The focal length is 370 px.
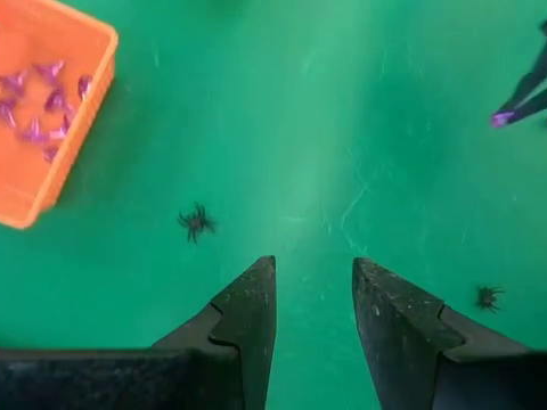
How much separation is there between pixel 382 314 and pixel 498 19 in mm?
439

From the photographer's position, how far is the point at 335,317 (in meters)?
0.344

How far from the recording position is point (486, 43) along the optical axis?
15.18 inches

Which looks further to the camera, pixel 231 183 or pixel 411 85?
pixel 411 85

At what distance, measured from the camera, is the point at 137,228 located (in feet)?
1.038

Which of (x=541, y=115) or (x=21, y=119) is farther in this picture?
(x=541, y=115)

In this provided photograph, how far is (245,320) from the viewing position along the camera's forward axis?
0.220ft

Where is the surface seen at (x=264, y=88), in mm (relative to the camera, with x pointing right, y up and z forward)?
(-8, 107, 341)

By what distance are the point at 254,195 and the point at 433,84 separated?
21.6 centimetres

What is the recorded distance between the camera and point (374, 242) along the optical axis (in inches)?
13.94

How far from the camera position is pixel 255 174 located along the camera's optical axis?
1.102ft

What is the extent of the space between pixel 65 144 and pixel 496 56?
1.375 ft

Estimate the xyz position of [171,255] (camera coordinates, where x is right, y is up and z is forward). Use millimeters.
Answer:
(-88, -44, 320)

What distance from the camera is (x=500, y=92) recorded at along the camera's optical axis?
0.386m

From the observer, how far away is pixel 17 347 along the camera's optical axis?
296mm

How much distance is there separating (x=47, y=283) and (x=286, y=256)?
20.0 centimetres

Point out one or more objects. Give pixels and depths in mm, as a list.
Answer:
- orange basket [23,194]: 295 mm

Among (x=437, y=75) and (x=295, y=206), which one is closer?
(x=295, y=206)
